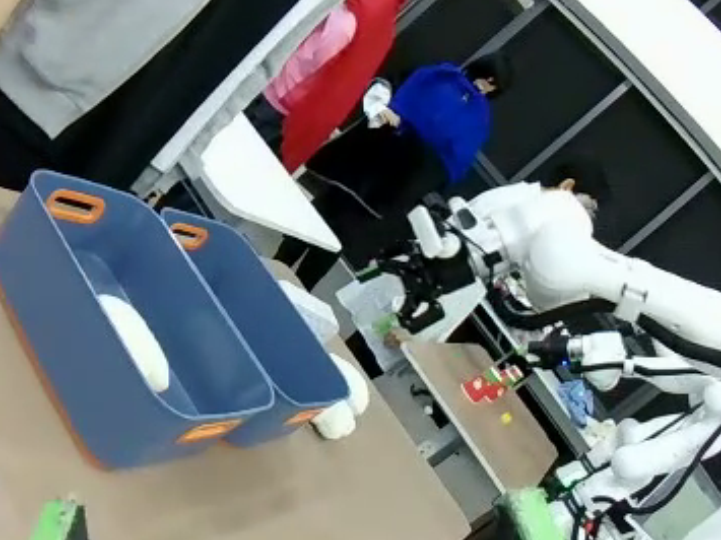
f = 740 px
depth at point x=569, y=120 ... 437.4 cm
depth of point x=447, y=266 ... 102.3 cm
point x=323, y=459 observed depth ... 90.0 cm
